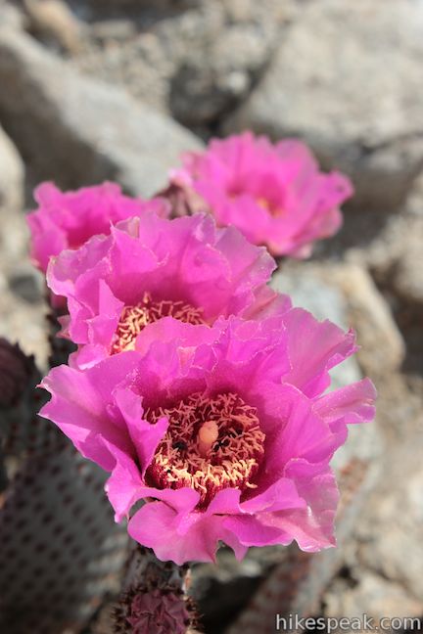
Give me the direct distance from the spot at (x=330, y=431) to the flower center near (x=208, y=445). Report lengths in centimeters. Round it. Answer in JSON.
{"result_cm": 3}
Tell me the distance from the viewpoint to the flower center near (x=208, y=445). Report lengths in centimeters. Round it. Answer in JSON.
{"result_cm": 27}
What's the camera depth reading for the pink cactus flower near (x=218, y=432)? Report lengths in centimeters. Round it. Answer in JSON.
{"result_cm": 27}
